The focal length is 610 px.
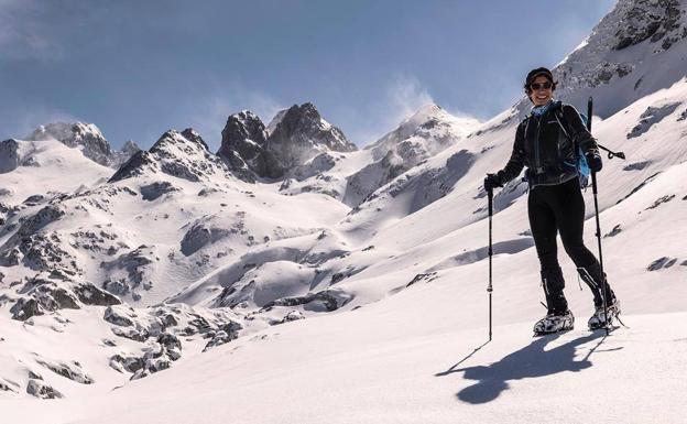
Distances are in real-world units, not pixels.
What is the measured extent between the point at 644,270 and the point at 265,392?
9215 mm

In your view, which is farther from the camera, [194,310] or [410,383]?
[194,310]

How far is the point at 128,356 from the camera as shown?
155 feet

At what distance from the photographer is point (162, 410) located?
6238 millimetres

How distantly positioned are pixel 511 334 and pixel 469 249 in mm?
44656

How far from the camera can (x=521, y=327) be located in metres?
7.92

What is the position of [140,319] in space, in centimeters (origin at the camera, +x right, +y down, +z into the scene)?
(-1926, 1023, 5775)

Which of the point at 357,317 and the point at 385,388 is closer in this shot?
the point at 385,388

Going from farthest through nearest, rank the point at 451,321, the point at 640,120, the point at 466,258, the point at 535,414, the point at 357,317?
the point at 640,120
the point at 466,258
the point at 357,317
the point at 451,321
the point at 535,414

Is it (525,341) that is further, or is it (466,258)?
(466,258)

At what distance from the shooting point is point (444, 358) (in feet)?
20.2

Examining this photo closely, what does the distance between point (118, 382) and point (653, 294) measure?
38.1 m

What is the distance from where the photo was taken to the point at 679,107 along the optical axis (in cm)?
5441

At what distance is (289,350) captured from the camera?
14320 mm

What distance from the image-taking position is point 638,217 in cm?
1833

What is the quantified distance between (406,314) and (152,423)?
12345 mm

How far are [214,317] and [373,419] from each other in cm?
6308

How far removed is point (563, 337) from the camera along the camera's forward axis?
618 centimetres

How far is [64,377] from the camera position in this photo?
35500 millimetres

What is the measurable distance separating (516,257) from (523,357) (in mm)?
17029

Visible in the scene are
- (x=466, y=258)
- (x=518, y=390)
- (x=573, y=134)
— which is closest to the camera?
(x=518, y=390)

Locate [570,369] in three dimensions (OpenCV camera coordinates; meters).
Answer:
(1.72, 1.19, 4.60)

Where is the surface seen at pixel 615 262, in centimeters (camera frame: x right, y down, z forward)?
(614, 114, 1372)
